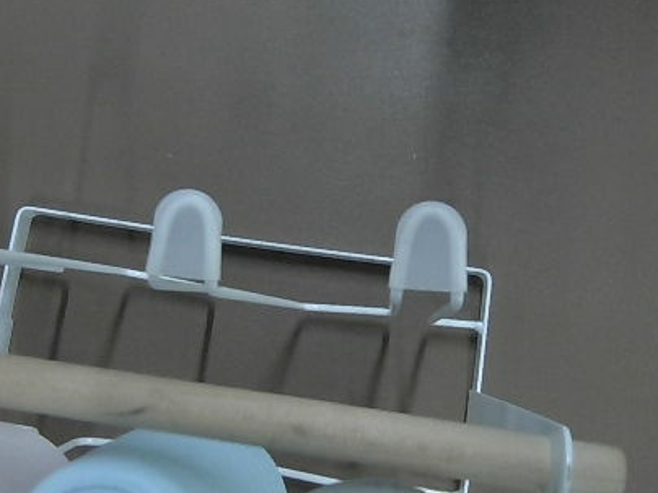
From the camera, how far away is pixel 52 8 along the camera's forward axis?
39.0 centimetres

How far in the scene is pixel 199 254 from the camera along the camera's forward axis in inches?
8.18

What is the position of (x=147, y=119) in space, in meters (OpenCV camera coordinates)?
(-0.091, -0.063, 0.378)

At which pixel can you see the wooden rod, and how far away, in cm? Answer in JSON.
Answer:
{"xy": [214, 410], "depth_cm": 18.4}

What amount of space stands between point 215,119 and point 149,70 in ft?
0.141

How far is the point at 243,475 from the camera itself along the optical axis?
244 millimetres

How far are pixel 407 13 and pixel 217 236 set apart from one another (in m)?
0.218

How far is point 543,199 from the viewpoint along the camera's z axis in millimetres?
364

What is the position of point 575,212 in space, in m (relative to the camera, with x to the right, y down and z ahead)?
(0.118, -0.016, 0.362)

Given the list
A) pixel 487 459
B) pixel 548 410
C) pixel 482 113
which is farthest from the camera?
pixel 482 113

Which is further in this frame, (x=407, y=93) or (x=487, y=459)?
(x=407, y=93)

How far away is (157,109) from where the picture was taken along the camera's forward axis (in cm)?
37.9

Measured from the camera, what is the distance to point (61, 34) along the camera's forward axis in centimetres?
38.7

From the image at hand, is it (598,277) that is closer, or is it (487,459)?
(487,459)

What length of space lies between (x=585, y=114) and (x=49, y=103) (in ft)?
0.872

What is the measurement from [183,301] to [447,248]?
0.623 ft

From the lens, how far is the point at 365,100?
0.375 metres

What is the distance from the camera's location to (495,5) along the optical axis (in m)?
0.379
